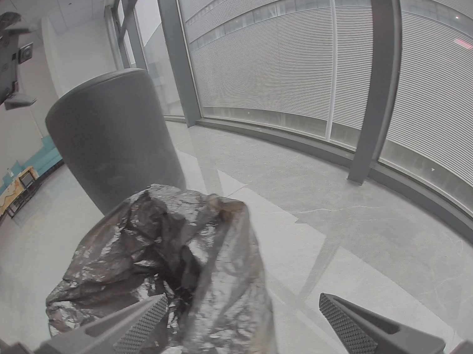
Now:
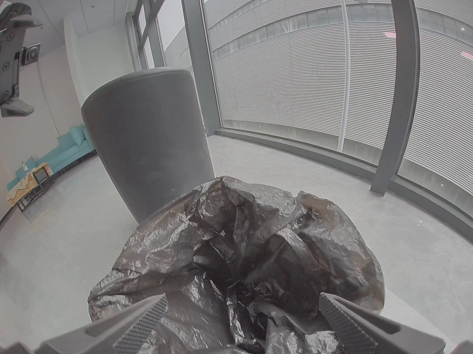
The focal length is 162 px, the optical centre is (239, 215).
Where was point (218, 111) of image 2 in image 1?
[198, 102]
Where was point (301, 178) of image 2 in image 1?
[275, 168]
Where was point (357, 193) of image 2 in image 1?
[333, 182]
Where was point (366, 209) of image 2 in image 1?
[341, 199]
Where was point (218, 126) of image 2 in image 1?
[198, 116]
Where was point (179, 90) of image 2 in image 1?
[133, 93]
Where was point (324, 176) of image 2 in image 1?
[300, 165]
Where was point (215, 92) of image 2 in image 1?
[195, 82]
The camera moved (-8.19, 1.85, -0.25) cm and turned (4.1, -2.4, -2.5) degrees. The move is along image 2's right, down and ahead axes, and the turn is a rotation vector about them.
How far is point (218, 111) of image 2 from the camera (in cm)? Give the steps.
Same point in image 1: (198, 102)
Lens distortion: too large to triangulate
Estimated depth ≈ 141.4 cm
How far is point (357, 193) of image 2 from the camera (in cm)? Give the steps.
Same point in image 1: (333, 182)
Lens distortion: too large to triangulate
Estimated depth ≈ 54.7 cm
